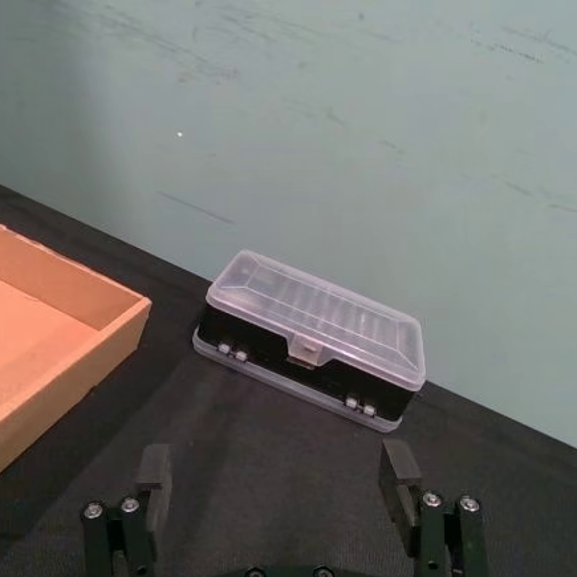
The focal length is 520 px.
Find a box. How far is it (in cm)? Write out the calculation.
Pixel: (307, 336)
Edges: (207, 295), (422, 385)
Size in the image = √((422 - 207)² + (385 - 295)²) = 233 px
Real size ≈ 15.8 cm
Distance = focal length · real size / size in the image = 520 · 15.8 / 233 = 35.3 cm
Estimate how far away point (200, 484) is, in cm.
28.1
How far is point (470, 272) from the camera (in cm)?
65.6
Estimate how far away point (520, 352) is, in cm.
66.9
